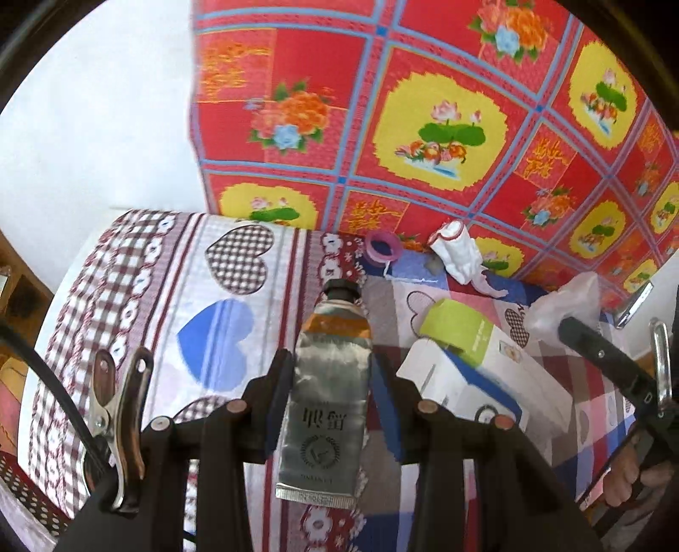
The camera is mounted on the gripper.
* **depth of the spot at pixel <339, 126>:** 18.4 cm.
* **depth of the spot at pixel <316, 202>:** 26.3 cm.
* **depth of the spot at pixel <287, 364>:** 11.1 cm.
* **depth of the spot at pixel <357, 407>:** 10.5 cm.
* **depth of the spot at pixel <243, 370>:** 20.4 cm.
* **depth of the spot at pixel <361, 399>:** 10.7 cm.
